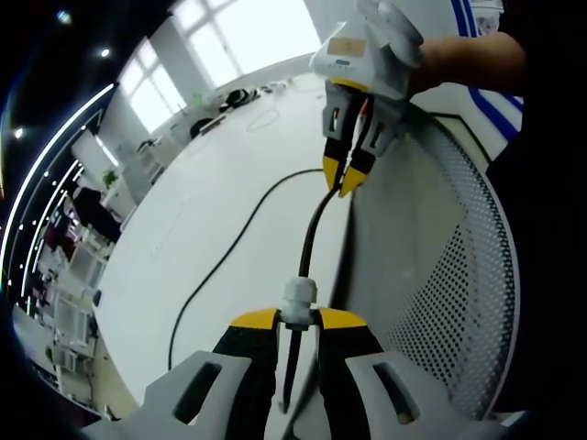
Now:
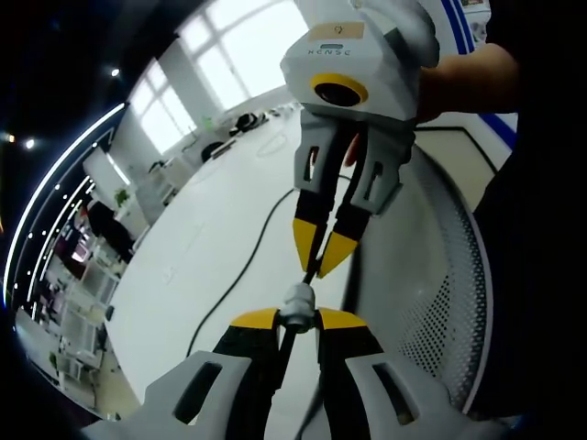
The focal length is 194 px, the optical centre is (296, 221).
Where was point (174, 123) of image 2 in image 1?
[164, 101]
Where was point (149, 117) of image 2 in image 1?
[139, 96]
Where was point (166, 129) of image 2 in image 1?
[155, 108]
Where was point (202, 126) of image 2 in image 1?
[191, 103]
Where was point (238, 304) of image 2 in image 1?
[224, 283]
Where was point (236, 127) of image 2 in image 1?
[226, 103]
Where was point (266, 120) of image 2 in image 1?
[257, 96]
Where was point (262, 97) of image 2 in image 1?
[255, 74]
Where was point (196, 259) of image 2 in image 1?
[181, 237]
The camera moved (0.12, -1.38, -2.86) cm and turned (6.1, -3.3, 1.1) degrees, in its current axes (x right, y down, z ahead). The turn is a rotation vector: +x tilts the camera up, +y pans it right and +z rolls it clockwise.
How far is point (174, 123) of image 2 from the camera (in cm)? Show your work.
Match in image 1: (164, 101)
Lens distortion: too large to triangulate
Estimated depth ~ 269.1 cm
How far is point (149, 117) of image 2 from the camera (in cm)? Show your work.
Match in image 1: (139, 96)
Lens distortion: too large to triangulate
Estimated depth ~ 264.1 cm
